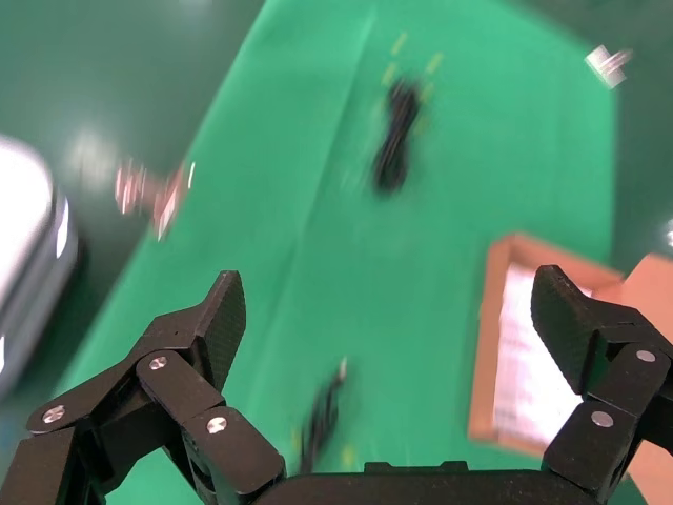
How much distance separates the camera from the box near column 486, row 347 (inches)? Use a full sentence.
The range from the camera to the box near column 486, row 347 is 20.7 in.
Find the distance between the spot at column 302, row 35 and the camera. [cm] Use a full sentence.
The camera sees the spot at column 302, row 35 at a depth of 57.6 cm.
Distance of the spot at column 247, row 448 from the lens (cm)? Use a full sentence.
From the viewpoint of this photo, the spot at column 247, row 448 is 7.7 cm away.
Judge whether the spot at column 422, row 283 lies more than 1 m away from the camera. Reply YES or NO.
NO
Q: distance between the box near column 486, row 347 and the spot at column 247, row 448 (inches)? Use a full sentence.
The distance of the box near column 486, row 347 from the spot at column 247, row 448 is about 19.5 in.
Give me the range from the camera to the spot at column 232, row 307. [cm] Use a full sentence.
The depth of the spot at column 232, row 307 is 13.8 cm.
